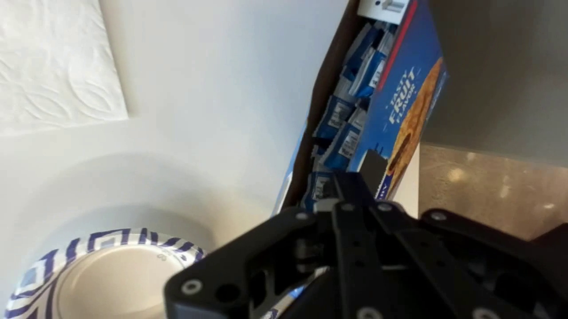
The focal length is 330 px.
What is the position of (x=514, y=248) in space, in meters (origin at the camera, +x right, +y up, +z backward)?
(0.071, -0.027, -0.101)

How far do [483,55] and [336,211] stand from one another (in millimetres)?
431

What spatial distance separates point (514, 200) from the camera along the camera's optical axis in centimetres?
158.0

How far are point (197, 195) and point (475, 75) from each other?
407 mm

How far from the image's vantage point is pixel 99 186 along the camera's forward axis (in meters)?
0.248

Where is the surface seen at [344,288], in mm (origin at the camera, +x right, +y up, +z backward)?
(13, -30, -76)

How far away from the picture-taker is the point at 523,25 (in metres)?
0.403

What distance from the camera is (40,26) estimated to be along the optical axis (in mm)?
206

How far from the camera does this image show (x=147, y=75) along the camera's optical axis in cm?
23.8

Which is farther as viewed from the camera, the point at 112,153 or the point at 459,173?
the point at 459,173

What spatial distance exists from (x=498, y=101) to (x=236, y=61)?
1.238 feet

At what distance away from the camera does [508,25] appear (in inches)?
16.21

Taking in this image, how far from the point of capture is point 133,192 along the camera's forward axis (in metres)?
0.259

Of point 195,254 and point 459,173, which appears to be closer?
point 195,254

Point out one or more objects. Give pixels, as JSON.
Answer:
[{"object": "blue box", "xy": [404, 102]}]

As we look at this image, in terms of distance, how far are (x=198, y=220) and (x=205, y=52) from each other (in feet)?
0.463

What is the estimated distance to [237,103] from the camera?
0.882 ft

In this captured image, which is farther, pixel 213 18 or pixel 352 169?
pixel 213 18
